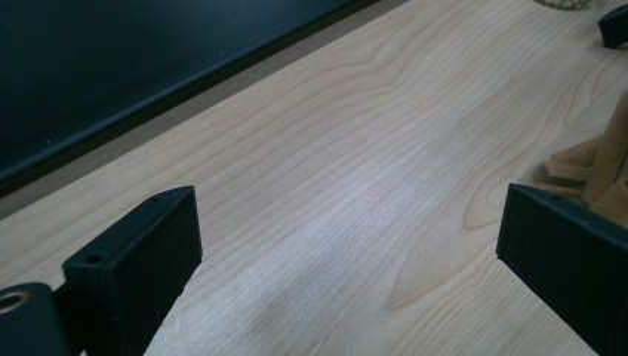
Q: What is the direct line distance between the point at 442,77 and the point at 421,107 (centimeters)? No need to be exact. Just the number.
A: 3
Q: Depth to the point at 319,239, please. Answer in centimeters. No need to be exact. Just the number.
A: 16
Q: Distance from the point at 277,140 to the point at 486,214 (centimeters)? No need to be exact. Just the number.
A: 12
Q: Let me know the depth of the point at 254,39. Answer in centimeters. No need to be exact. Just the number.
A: 22
